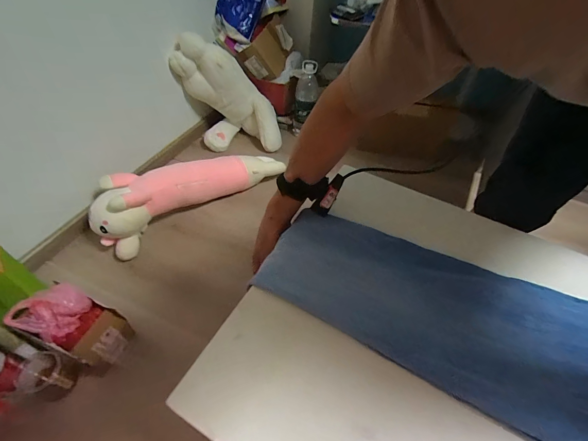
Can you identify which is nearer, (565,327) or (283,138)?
(565,327)

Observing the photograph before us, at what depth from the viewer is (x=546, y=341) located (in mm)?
375

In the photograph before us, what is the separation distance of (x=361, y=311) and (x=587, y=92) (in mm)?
323

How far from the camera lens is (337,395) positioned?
34.9 centimetres

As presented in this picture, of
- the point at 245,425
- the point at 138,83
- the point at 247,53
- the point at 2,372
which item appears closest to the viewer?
the point at 245,425

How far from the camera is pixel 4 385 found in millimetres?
616

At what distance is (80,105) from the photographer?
1112 millimetres

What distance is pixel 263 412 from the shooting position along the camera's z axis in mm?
331

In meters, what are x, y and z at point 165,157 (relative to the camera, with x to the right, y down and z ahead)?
(-0.552, -0.270, 1.287)

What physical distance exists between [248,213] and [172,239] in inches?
10.99

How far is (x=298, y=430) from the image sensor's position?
321 millimetres

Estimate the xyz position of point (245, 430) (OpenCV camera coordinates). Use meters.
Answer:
(-0.051, 0.221, 0.317)

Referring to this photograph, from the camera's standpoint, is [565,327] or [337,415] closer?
[337,415]

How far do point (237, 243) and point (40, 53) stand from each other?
2.558 ft

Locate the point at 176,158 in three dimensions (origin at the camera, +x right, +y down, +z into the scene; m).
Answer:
(-0.531, -0.279, 1.362)

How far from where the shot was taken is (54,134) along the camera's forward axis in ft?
3.751

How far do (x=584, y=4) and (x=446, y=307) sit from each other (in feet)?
1.104

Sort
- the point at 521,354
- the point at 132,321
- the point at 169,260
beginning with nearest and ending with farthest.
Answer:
1. the point at 521,354
2. the point at 132,321
3. the point at 169,260

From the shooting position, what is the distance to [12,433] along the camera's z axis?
617mm

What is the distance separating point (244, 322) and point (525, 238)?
499mm

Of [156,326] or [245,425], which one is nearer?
[245,425]

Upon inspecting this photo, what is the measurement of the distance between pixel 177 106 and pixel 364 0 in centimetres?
88.1

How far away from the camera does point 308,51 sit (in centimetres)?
165.3
